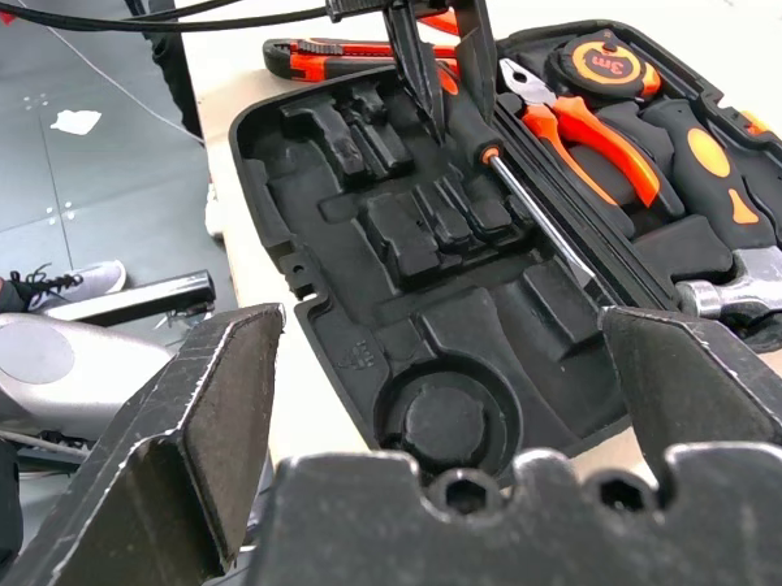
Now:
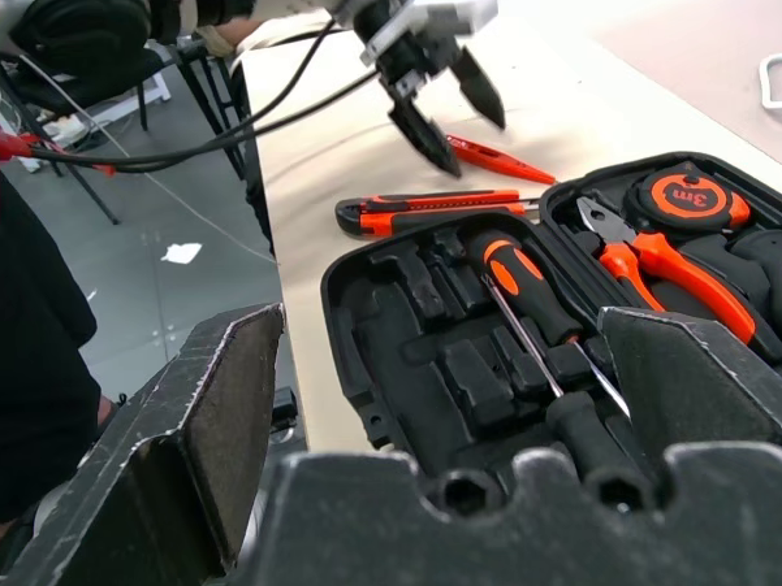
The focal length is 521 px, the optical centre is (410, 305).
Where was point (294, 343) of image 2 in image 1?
[209, 200]
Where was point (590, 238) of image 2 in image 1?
[512, 99]
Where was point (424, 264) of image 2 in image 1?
[343, 118]
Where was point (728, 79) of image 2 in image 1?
out of view
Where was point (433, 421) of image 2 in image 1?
[354, 274]
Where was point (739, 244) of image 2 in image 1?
[649, 111]
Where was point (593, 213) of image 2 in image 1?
[516, 75]
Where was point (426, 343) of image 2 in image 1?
[346, 201]
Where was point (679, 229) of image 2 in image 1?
[597, 94]
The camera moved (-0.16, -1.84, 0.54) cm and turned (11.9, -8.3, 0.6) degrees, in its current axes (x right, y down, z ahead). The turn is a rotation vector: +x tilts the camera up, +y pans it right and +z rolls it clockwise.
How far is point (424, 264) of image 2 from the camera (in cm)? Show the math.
Match in image 1: (343, 118)
Lens distortion: small
With the camera's turn undone = (343, 118) rotated by (-11.9, 8.3, -0.6) degrees = (419, 235)
Disparity in y = 235 - 264 = -29 px
Pixels from centre = 235 - 305 = -70 px
Depth = (focal length * move down - pixels from centre * move ahead) / disparity = (521 * (-1.84) - (-70) * 0.54) / (-29) = (-958.64 - (-37.8)) / (-29) = -920.84 / (-29) = 31.8 cm
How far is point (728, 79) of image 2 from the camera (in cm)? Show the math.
Match in image 1: out of view, so can't triangulate
Estimated depth: about 45.2 cm
